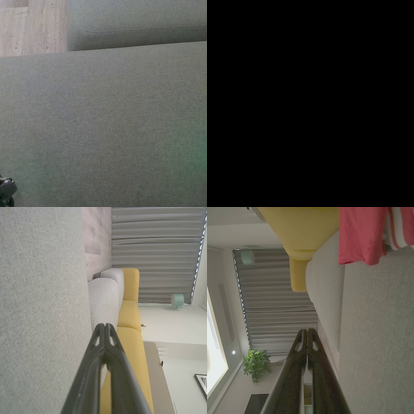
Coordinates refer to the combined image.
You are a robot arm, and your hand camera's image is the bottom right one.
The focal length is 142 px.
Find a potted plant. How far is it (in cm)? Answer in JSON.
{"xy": [255, 364], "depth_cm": 334.4}
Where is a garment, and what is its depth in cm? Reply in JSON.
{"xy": [366, 233], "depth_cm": 14.2}
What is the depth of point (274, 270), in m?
3.46
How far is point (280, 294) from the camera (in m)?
3.67
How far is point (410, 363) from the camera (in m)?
0.15
